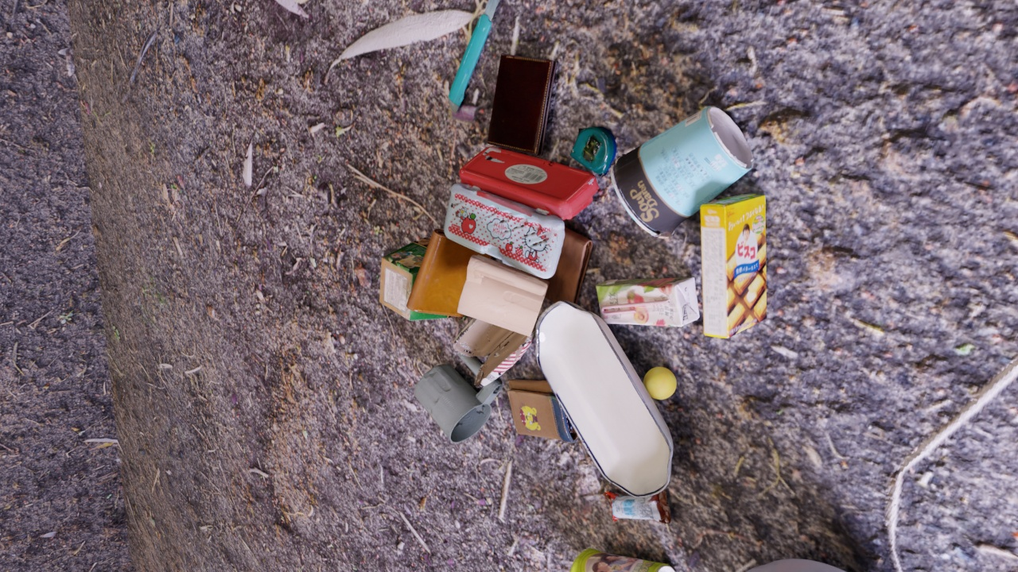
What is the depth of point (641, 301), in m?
0.863
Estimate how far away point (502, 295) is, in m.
0.918
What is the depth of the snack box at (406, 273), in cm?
114.2
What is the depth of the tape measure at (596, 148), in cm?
90.2
